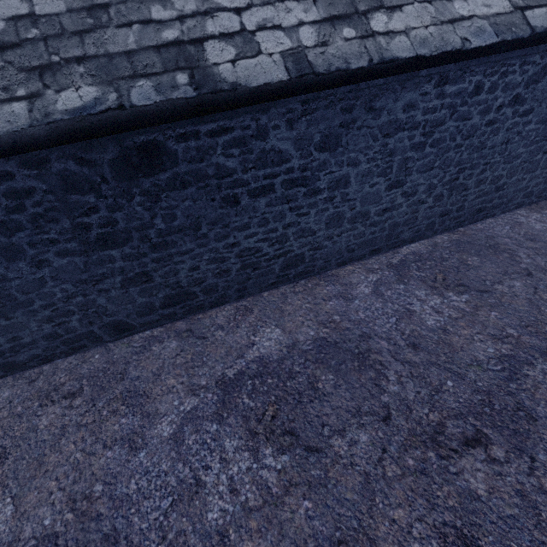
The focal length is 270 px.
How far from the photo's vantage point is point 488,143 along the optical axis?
435 centimetres

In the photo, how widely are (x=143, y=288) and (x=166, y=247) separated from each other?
2.44 ft

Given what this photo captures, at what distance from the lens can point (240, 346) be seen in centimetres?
385

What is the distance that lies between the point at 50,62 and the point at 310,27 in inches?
104

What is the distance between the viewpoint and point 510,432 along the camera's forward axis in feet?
8.66

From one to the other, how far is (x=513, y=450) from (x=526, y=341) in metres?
1.43

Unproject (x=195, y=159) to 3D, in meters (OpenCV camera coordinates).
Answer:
(-0.90, -1.31, 3.15)

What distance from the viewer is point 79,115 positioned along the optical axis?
249 centimetres

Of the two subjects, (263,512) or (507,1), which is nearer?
(263,512)

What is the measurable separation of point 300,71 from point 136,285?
10.8ft

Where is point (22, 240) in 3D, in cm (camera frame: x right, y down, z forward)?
(-281, -37, 307)

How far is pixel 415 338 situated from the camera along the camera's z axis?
3.58 metres

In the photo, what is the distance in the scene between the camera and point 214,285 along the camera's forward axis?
4.26 m

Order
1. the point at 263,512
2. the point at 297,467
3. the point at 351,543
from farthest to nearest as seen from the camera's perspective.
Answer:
1. the point at 297,467
2. the point at 263,512
3. the point at 351,543

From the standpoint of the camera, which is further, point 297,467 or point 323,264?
point 323,264

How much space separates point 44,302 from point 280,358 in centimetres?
316

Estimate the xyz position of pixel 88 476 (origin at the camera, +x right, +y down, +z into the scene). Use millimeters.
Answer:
(-1925, 2112, 2846)

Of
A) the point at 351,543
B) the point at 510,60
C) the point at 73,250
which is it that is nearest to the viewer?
the point at 351,543

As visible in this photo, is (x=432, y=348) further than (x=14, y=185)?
Yes

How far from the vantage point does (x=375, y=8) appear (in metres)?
3.15

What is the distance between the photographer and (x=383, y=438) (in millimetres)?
2742

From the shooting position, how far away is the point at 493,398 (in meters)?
2.89

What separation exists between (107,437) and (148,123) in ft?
11.3
